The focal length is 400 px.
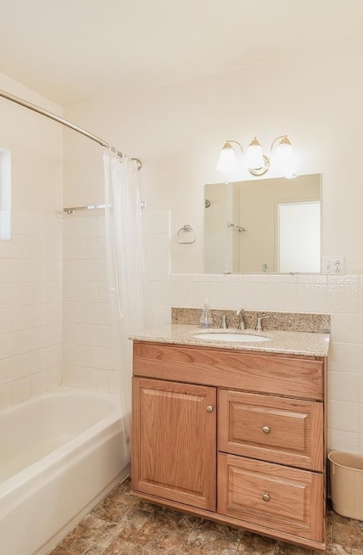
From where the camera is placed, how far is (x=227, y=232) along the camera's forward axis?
7.83 ft

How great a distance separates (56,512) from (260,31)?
2497 millimetres

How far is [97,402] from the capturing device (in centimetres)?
262

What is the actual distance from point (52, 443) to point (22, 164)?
181 centimetres

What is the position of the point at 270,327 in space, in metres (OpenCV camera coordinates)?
(0.50, 0.29, 2.26)

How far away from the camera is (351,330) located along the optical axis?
211 centimetres

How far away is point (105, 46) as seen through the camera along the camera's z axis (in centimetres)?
210

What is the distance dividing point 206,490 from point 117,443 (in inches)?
25.5

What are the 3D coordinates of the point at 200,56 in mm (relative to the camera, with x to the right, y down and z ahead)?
(107, -1249, 2216)

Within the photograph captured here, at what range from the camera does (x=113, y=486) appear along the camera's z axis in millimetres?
2227

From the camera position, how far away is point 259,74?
2.30 m

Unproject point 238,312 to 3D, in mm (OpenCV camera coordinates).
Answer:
(334, 205, 2324)

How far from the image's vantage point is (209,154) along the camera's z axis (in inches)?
95.5

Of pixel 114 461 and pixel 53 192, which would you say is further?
pixel 53 192

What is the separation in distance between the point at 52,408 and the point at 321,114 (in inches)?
96.3

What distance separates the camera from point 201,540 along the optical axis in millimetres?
1822

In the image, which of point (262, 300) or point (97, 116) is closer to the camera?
point (262, 300)

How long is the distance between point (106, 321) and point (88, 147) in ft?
4.04

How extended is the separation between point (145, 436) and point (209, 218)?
1.29 meters

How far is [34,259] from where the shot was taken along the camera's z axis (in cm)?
261

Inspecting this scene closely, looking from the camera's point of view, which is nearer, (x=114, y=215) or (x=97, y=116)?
(x=114, y=215)
